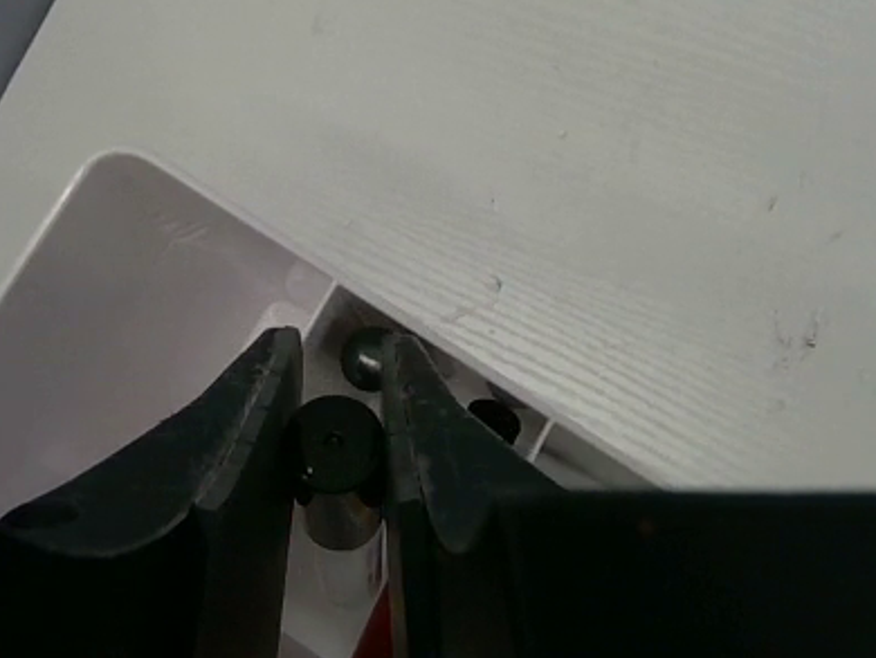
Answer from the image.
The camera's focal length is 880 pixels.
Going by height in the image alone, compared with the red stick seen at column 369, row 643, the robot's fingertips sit higher.
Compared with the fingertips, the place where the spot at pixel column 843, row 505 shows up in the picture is lower.
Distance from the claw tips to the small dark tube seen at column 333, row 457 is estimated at 30 millimetres.
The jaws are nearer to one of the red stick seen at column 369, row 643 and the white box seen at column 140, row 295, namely the white box.
